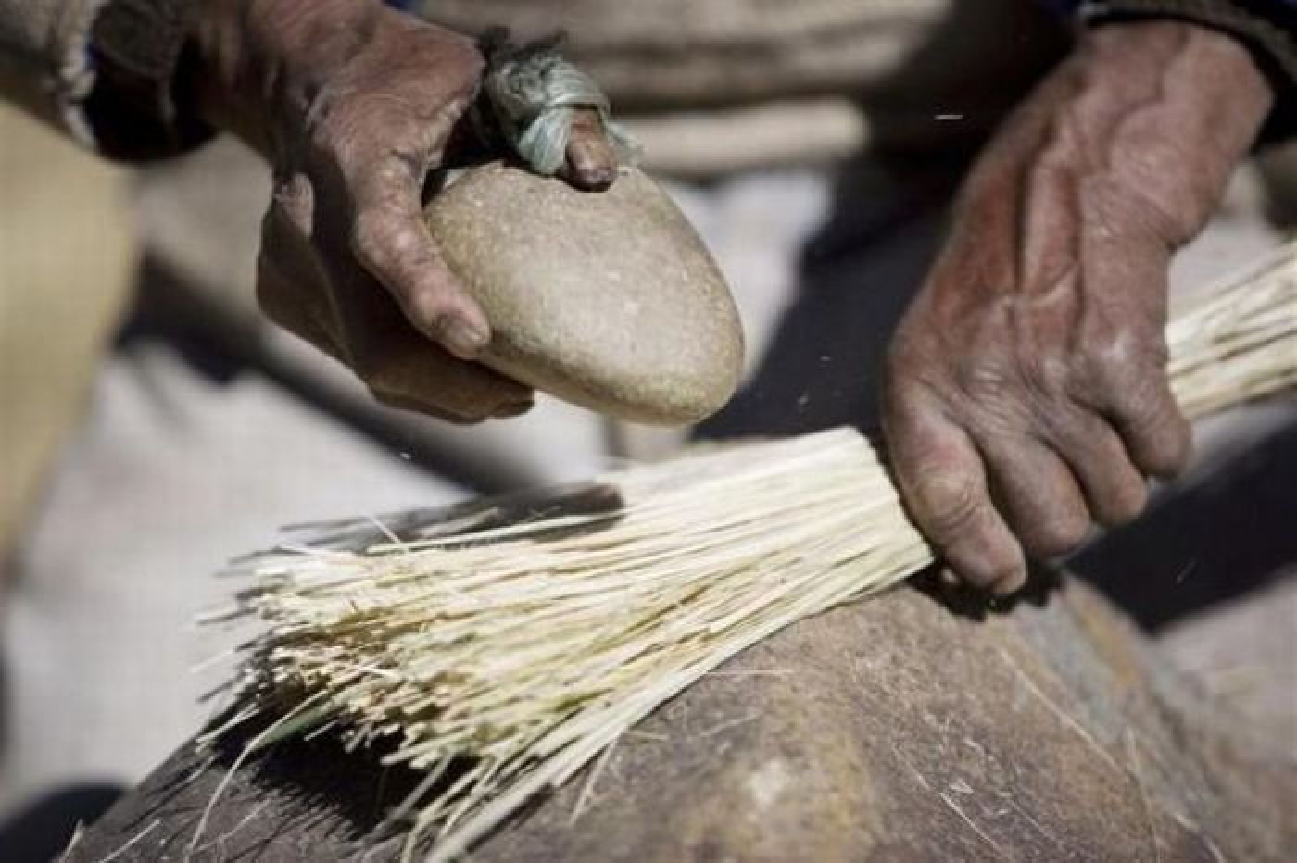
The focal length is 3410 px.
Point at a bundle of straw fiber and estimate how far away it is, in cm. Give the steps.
Location: (617, 593)
Opposite edges: (210, 734), (1292, 334)
Span in the image = √((1292 − 210)² + (734 − 334)²) = 1154 px
Real span ≈ 36.6 cm
Depth = focal length × real span / span in the image = 3410 × 36.6 / 1154 = 108.2 cm
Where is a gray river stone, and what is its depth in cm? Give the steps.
Location: (593, 293)
Opposite edges: (445, 189), (734, 386)
Span in the image = √((734 − 445)² + (386 − 189)²) = 350 px
Real span ≈ 10.8 cm
Depth = focal length × real span / span in the image = 3410 × 10.8 / 350 = 105.2 cm
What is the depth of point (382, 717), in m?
1.026
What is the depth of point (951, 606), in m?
1.171
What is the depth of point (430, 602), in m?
1.051
